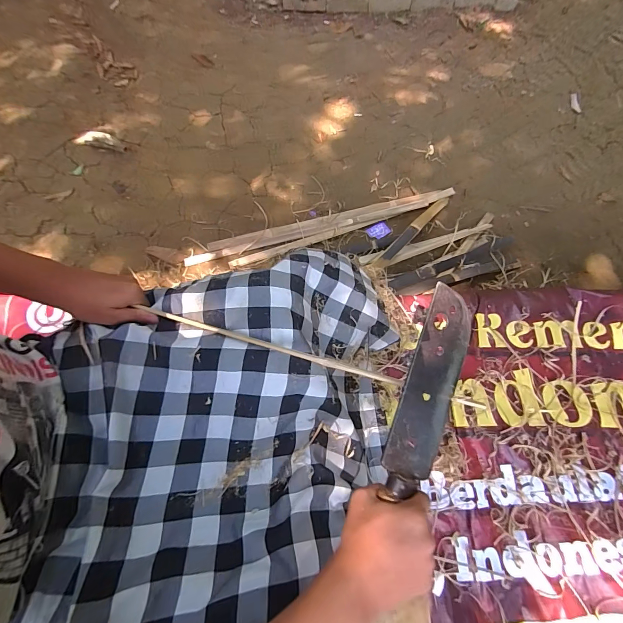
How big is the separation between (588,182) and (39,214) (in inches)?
81.05

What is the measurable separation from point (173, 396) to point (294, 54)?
1718 mm

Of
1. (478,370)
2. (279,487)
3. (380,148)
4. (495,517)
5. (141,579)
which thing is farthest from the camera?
(380,148)

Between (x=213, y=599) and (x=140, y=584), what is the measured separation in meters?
0.07

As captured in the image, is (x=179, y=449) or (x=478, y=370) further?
(x=478, y=370)

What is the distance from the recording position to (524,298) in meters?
0.65

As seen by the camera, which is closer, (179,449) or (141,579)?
(141,579)

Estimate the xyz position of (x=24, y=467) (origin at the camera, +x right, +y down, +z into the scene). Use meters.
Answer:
(-0.233, 0.128, 0.293)

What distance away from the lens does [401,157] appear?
4.355 ft

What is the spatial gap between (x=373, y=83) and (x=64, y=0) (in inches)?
70.98

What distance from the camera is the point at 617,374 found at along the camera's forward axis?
1.911 ft

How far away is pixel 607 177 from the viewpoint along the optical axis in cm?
124.8

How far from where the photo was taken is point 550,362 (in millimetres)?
596

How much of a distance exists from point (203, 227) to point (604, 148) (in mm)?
1650

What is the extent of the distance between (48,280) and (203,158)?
1.13m

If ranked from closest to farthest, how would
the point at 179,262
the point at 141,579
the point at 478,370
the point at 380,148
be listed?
the point at 141,579 < the point at 478,370 < the point at 179,262 < the point at 380,148

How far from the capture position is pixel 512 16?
5.034 feet

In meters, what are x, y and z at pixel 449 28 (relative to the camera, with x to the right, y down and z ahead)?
(0.663, -1.354, 1.541)

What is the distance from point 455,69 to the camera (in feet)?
4.84

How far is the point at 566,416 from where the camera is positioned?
0.56 m

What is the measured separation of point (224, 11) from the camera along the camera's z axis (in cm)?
165.0

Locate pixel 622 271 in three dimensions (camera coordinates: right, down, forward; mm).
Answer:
(1130, -145, 1136)

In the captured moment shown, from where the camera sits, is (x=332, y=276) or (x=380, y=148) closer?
(x=332, y=276)
